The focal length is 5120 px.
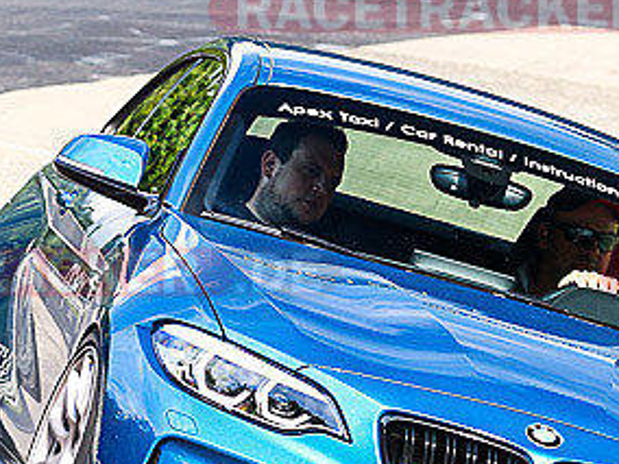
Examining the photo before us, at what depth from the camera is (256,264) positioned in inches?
522

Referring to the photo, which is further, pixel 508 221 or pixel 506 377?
pixel 508 221

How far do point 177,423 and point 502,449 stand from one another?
2.47ft

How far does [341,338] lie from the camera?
40.1ft

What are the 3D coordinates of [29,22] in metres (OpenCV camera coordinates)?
(-2.08, -1.56, 38.22)

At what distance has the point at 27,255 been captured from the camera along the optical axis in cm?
1511

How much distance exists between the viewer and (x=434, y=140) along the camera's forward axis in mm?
14996

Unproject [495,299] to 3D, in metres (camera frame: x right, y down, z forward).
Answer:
(0.51, 0.18, 13.97)

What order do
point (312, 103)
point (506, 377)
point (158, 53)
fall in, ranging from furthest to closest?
1. point (158, 53)
2. point (312, 103)
3. point (506, 377)

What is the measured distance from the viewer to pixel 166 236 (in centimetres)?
1359

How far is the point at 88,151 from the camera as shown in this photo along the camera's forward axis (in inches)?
560

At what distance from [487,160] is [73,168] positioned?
1.46 m

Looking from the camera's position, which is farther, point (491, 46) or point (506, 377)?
point (491, 46)

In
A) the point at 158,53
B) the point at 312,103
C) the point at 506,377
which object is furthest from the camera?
the point at 158,53

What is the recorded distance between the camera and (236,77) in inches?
597

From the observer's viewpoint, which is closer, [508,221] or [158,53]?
[508,221]

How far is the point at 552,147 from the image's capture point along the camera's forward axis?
15.4m

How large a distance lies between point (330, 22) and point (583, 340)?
89.7ft

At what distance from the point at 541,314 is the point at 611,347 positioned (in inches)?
12.0

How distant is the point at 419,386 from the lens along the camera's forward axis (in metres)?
11.9

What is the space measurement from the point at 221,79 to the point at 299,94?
32 cm

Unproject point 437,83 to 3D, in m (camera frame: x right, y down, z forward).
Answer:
(0.40, -0.47, 16.18)

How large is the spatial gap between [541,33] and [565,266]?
1073 inches
